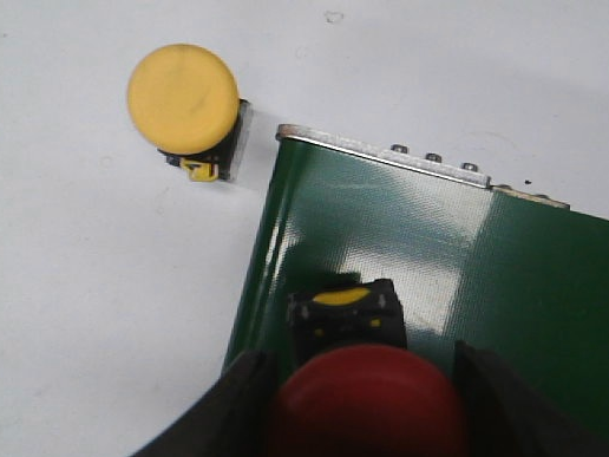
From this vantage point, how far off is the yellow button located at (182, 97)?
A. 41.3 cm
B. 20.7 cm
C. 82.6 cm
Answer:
B
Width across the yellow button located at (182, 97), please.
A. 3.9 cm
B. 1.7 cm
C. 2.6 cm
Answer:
A
